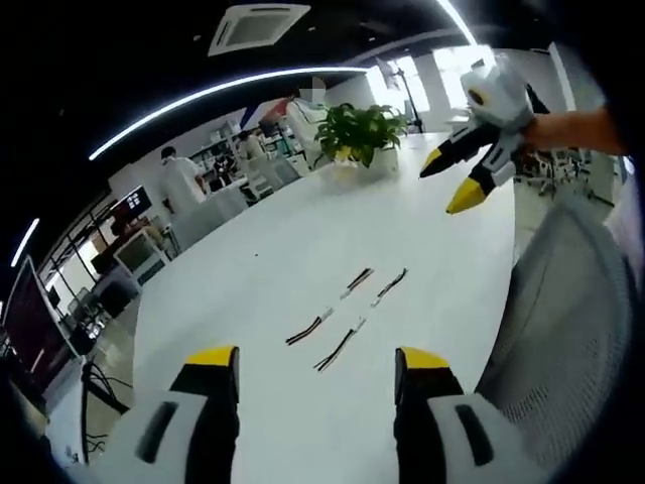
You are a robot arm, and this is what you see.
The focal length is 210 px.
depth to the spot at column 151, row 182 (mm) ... 3607
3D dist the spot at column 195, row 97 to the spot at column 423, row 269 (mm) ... 4668
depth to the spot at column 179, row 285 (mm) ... 636
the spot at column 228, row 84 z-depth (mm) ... 2932
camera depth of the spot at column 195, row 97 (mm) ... 2763
